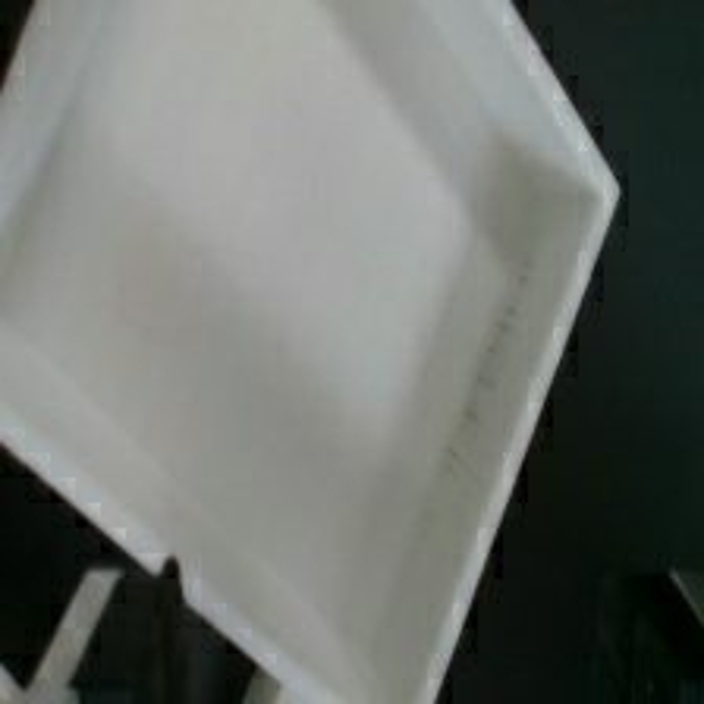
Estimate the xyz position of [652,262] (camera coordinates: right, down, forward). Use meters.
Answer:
(0.166, -0.027, 0.280)

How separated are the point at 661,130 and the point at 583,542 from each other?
0.136 meters

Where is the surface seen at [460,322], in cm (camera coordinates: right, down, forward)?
(3.7, -0.5, 17.8)

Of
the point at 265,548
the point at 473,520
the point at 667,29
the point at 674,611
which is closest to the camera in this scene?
the point at 674,611

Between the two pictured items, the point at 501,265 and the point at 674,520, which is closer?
the point at 501,265

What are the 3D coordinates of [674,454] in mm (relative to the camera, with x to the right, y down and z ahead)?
(190, 36, 299)

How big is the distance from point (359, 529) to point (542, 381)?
77mm

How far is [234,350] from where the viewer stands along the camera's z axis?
170 mm

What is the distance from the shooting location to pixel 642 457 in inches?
11.47

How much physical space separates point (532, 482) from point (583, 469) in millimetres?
32

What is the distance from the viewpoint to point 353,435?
18.3cm

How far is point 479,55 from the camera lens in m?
0.148

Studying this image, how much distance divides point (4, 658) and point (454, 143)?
0.214m

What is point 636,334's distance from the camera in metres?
0.282

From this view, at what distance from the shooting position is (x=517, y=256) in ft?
0.551

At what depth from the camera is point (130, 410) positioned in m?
0.161

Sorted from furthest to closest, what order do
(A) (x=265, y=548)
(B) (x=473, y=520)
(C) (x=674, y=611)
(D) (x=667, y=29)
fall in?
(D) (x=667, y=29), (A) (x=265, y=548), (B) (x=473, y=520), (C) (x=674, y=611)

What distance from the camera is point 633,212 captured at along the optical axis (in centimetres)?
27.3

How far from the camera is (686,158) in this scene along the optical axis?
281 mm

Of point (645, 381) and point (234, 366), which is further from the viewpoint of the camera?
point (645, 381)

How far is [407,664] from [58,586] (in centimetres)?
14.9

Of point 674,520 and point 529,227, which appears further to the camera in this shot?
point 674,520

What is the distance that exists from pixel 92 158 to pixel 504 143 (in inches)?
5.19
